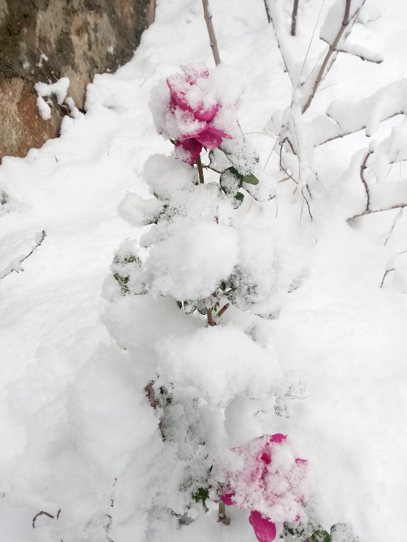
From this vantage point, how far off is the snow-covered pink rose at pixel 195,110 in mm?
Depth: 331 millimeters.
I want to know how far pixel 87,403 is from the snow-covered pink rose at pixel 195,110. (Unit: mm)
Best guess: 303 millimeters.
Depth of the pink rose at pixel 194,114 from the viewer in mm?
Around 334 millimeters.
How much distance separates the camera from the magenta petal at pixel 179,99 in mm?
About 333 millimeters from the camera.
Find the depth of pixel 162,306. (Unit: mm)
I'd say 399 millimeters.
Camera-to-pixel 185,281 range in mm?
I'd say 321 millimeters.
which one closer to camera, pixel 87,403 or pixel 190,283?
Pixel 190,283 is in front.
